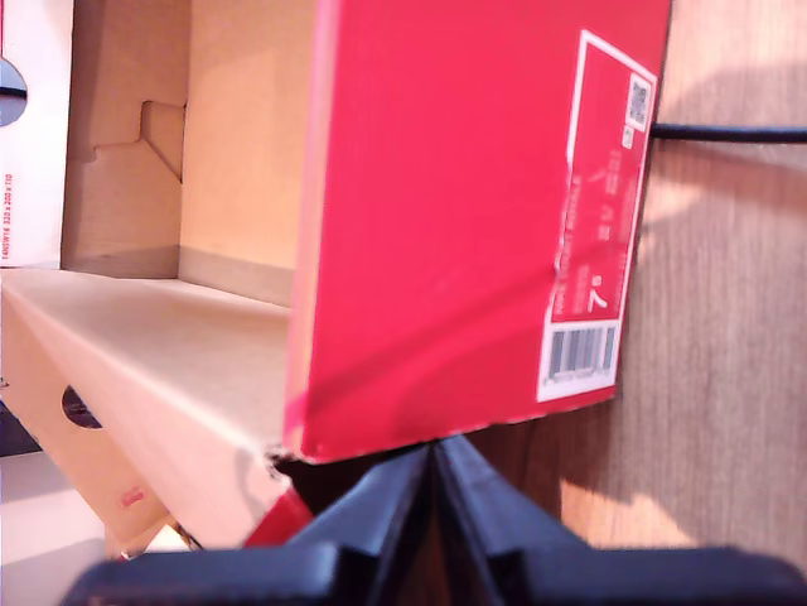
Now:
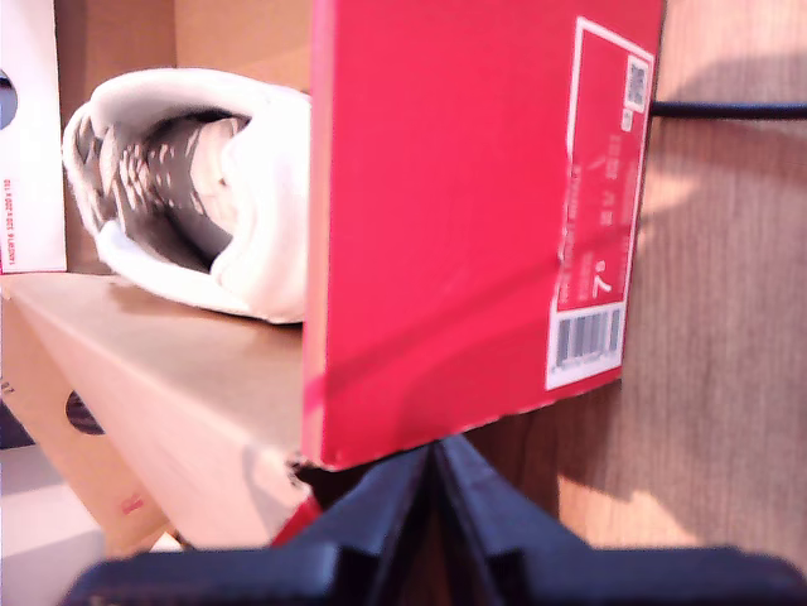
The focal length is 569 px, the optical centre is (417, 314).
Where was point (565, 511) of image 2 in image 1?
[567, 519]
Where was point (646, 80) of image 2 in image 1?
[648, 100]
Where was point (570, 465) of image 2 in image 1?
[572, 475]
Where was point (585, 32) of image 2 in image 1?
[589, 45]
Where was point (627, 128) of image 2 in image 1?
[627, 145]
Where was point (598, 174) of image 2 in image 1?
[597, 188]
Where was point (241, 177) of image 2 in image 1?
moved
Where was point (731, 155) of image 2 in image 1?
[731, 169]
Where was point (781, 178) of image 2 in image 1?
[779, 194]
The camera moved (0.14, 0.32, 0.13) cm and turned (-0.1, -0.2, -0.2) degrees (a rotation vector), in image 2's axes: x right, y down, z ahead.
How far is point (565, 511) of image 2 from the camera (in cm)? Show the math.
Match in image 1: (567, 519)
Lens distortion: small
Corrected for the turn = (567, 519) rotated by (0.1, 0.2, 0.2) degrees = (568, 519)
Shift in y = 519 - 511 = 8 px, too small to triangulate
Depth by eye: about 18.9 cm
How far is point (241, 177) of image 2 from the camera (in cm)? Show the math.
Match in image 1: it moved, so can't triangulate
Depth by eye: about 14.7 cm
